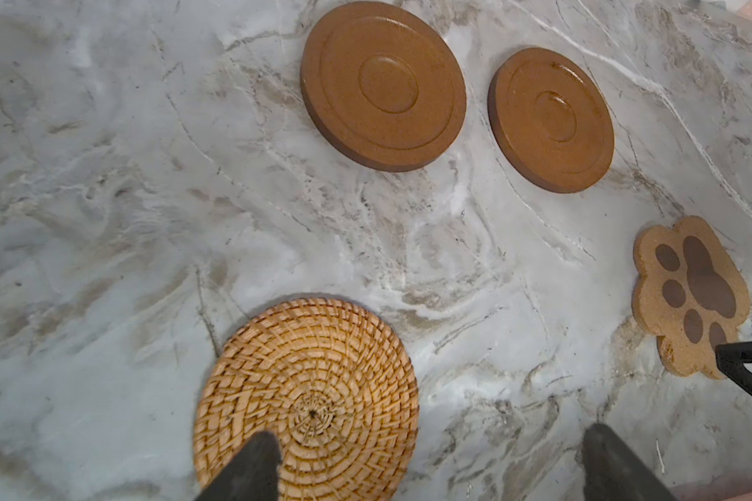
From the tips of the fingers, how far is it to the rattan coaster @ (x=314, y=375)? 13.6 cm
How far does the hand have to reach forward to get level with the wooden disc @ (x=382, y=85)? 21.7 cm
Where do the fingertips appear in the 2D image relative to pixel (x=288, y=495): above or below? Above
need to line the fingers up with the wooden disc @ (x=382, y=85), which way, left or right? Left
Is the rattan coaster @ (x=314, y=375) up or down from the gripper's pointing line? Down
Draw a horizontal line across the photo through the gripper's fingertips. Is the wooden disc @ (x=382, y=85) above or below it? Above
